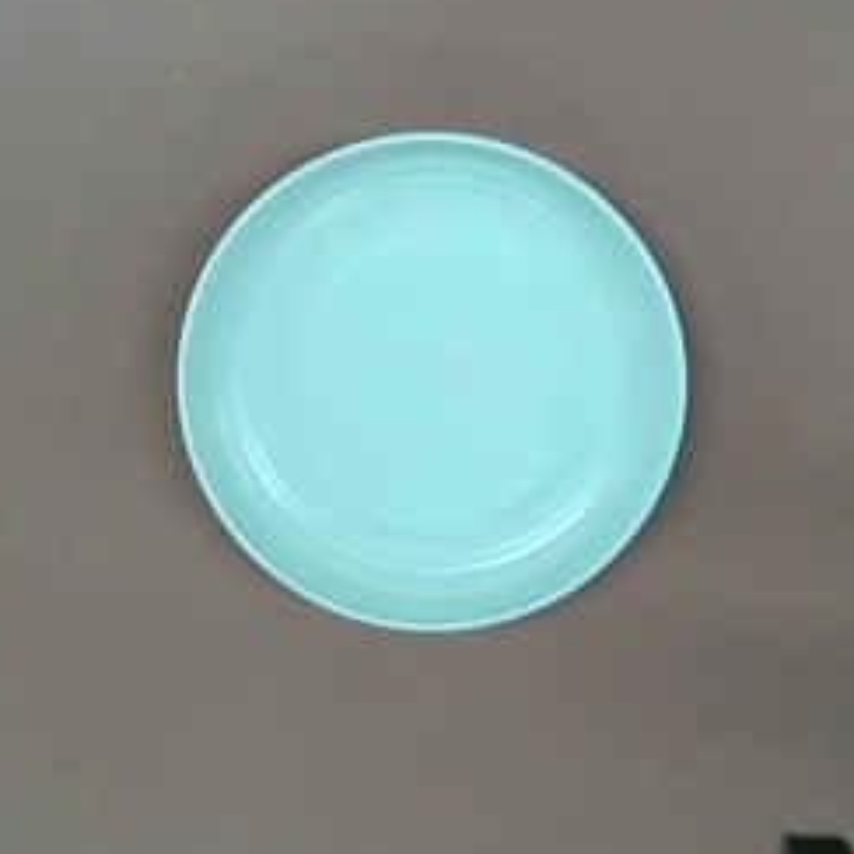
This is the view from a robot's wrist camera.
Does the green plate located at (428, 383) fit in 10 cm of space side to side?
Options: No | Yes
No
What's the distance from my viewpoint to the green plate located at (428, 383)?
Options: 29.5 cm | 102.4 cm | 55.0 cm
55.0 cm
